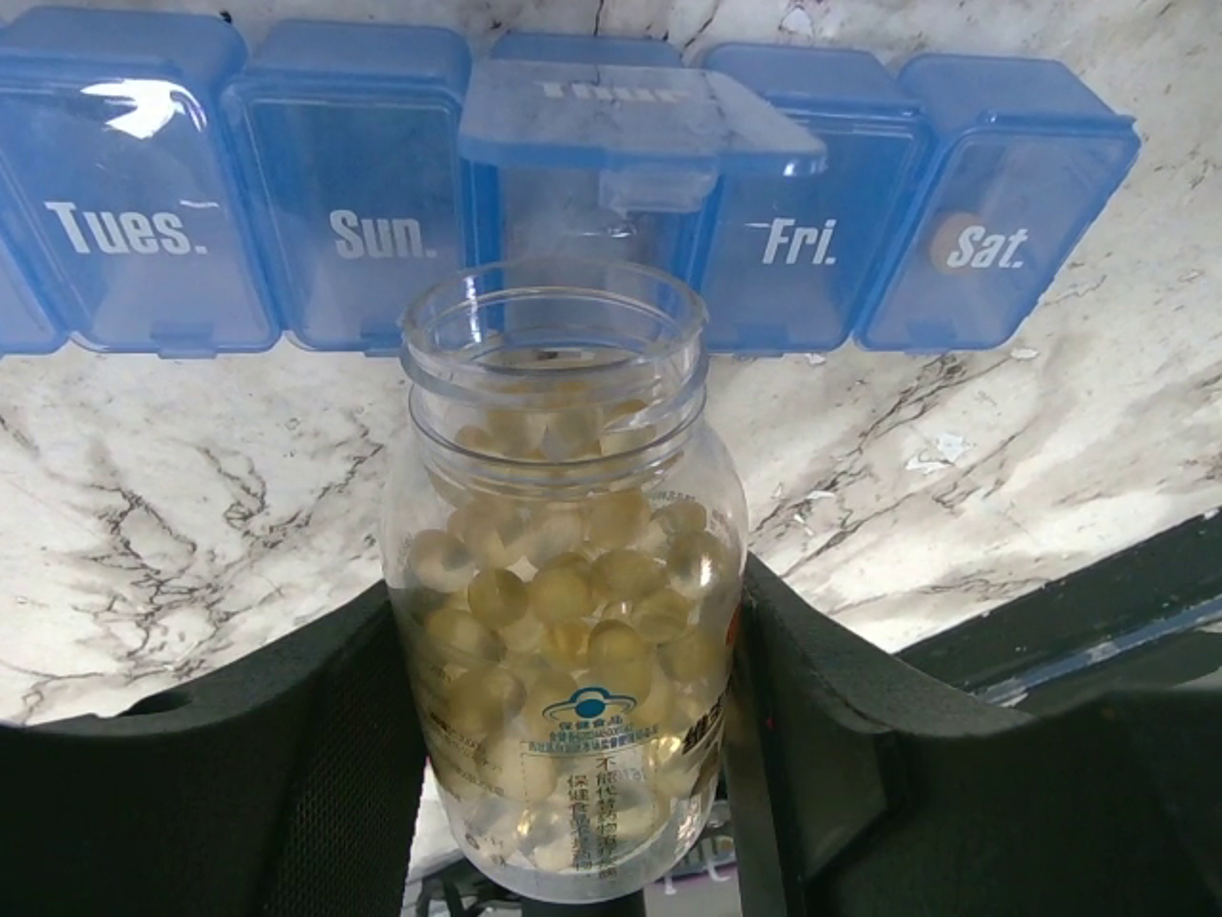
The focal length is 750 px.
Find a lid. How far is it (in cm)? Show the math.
Position in the image: (346, 113)
Edges: (251, 185), (463, 189)
Size in the image = √((463 - 251)² + (189 - 185)²) = 212 px
True size ≈ 2.5 cm
Depth = focal length · true size / size in the image = 750 · 2.5 / 212 = 8.8 cm
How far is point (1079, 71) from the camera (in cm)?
11.2
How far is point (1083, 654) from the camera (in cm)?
27.4
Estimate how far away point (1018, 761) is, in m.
0.044
